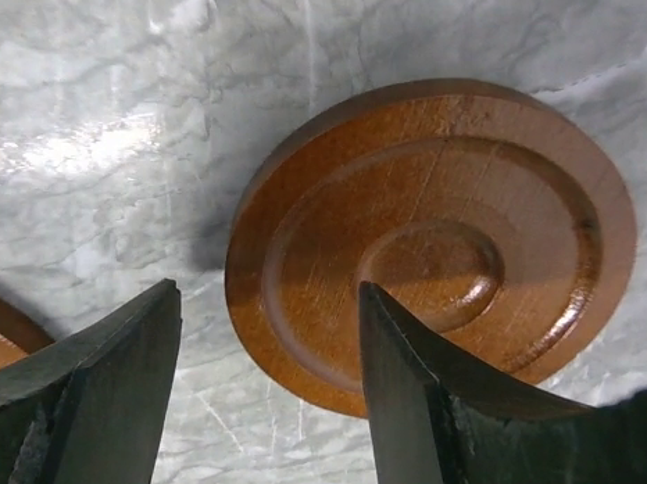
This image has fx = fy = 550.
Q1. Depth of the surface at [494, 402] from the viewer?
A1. roughly 0.073 meters

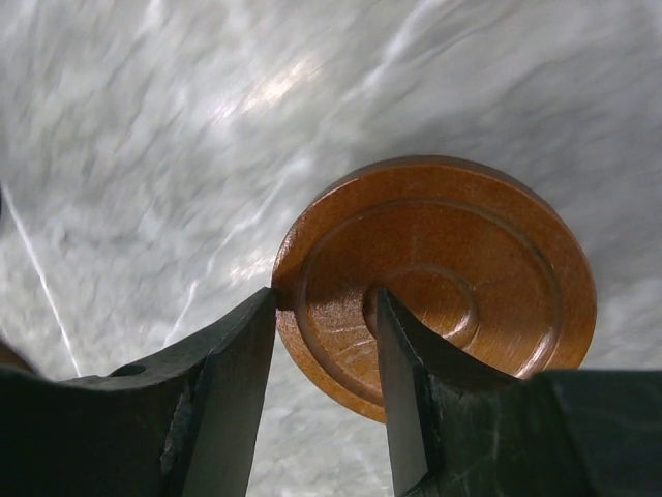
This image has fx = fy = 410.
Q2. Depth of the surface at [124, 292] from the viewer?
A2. roughly 0.184 meters

